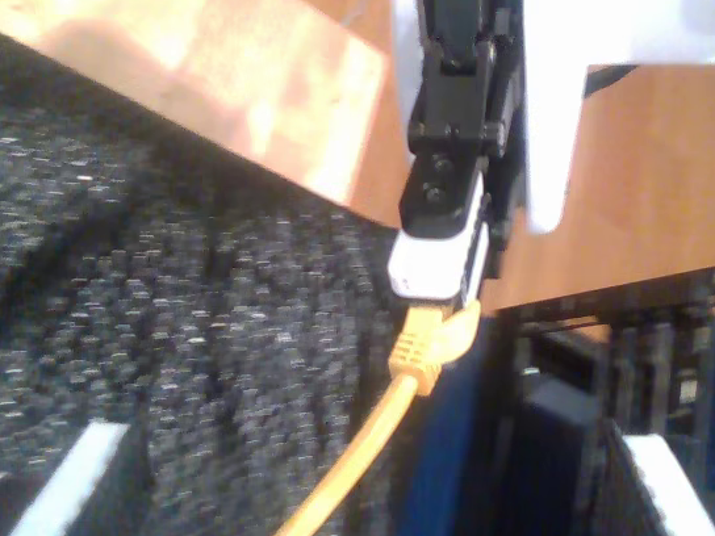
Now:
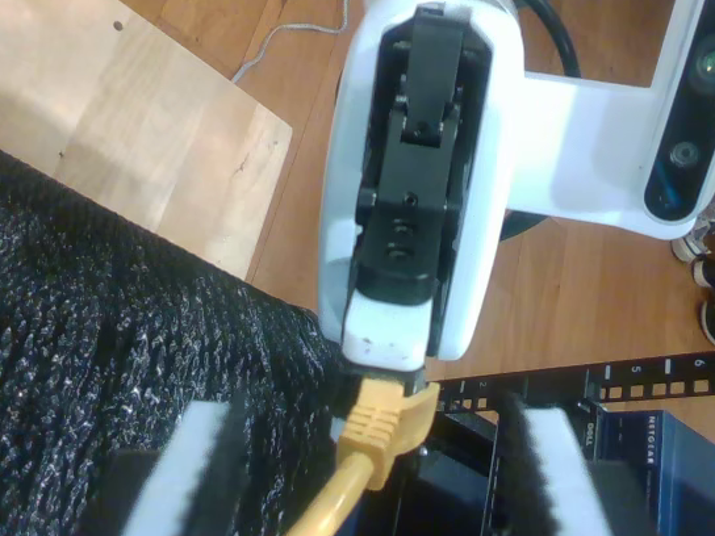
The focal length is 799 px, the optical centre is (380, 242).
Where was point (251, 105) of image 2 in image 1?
[344, 38]
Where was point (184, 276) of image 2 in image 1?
[282, 200]
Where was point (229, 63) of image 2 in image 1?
[332, 12]
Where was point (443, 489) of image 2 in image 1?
[556, 411]
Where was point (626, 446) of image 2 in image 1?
out of view
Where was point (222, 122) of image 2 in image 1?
[316, 55]
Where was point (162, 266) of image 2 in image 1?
[260, 190]
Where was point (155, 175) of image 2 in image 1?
[254, 110]
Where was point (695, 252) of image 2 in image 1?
out of view
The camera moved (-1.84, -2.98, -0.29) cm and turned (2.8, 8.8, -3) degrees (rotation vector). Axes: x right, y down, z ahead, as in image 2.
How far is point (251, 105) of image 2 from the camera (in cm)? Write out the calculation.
Same point in image 1: (344, 38)
Lens distortion: small
With the camera's turn undone = (344, 38) rotated by (-2.8, -8.8, 3) degrees = (230, 71)
Parallax in y = 71 − 105 = -34 px
Pixels from centre = 71 − 242 = -171 px
Depth = (focal length × move down − pixels from centre × move ahead) ÷ parallax = (799 × (-2.98) − (-171) × (-0.29)) ÷ (-34) = (-2381.02 − 49.59) ÷ (-34) = -2430.61 ÷ (-34) = 71.5 cm
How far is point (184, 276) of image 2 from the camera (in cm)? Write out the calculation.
Same point in image 1: (282, 200)
Lens distortion: small
With the camera's turn undone = (282, 200) rotated by (-2.8, -8.8, 3) degrees = (156, 230)
Parallax in y = 230 − 276 = -46 px
Pixels from centre = 230 − 242 = -12 px
Depth = (focal length × move down − pixels from centre × move ahead) ÷ parallax = (799 × (-2.98) − (-12) × (-0.29)) ÷ (-46) = (-2381.02 − 3.48) ÷ (-46) = -2384.5 ÷ (-46) = 51.8 cm
